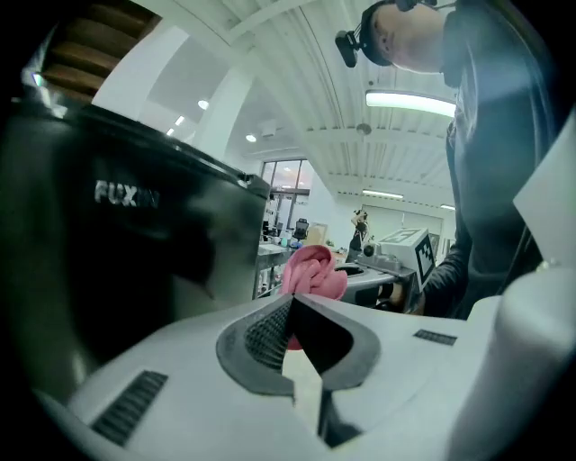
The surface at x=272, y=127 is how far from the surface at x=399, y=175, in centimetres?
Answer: 487.9 cm
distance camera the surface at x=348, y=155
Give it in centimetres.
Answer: 268.7 cm
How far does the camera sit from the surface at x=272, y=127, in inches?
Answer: 188.5 in
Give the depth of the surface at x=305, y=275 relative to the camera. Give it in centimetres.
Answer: 14.7 cm
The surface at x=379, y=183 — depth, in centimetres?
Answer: 343.3 cm
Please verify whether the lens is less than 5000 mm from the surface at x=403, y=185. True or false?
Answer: true
